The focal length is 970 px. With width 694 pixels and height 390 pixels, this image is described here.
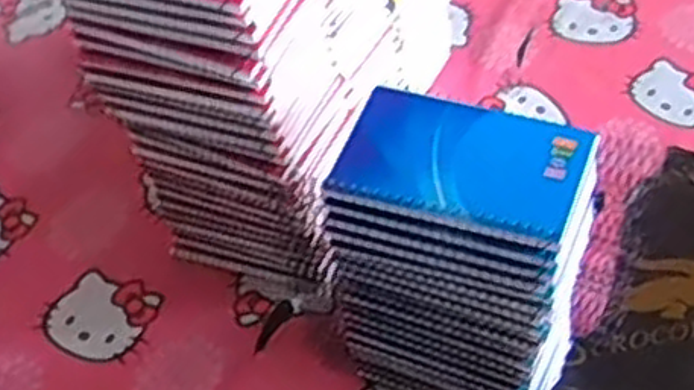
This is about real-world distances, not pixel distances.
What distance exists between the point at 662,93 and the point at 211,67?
1.526 ft

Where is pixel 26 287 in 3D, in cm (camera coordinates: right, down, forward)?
(-25.4, 7.5, 81.1)

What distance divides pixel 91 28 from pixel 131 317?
24.9cm

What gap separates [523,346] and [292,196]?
20.4cm

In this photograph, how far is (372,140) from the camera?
0.547 metres

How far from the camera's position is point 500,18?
97.7cm

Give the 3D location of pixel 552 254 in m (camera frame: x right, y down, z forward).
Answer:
(0.106, 0.031, 0.495)

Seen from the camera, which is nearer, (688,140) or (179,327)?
(179,327)

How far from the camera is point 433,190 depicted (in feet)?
1.694

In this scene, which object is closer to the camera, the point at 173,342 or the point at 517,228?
the point at 517,228

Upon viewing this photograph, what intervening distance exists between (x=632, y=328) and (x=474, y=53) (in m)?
0.344

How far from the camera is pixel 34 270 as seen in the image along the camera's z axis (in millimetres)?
823

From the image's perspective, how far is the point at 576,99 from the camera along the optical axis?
888mm

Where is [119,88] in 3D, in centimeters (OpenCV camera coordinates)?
(-14.5, -6.8, 65.6)

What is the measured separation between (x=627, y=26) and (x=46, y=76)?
566 mm

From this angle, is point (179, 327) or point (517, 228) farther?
point (179, 327)

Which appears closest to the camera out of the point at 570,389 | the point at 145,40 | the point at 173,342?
the point at 145,40

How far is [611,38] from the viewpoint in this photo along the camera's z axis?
3.093ft

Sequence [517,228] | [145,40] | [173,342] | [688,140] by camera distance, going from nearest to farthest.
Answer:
[517,228] → [145,40] → [173,342] → [688,140]

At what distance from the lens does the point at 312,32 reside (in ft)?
2.157

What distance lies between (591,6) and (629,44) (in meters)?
0.062

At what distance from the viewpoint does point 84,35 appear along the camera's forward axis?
2.074 ft

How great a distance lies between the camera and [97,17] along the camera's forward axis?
613 mm
